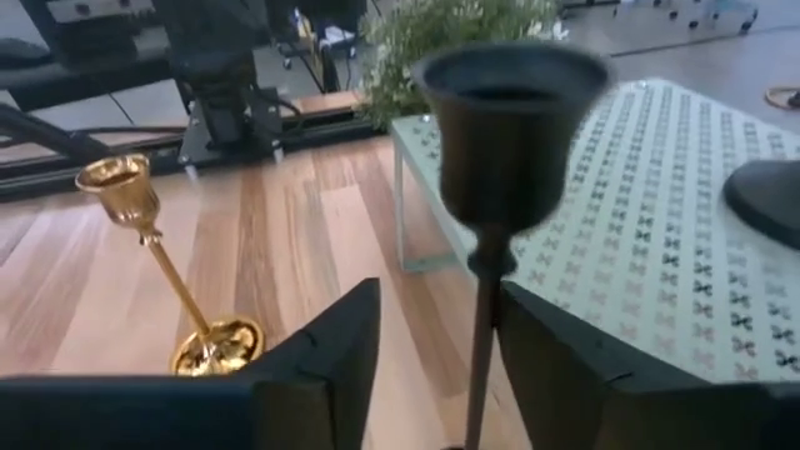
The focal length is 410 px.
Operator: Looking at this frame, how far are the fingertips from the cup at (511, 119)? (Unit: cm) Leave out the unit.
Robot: 5.5
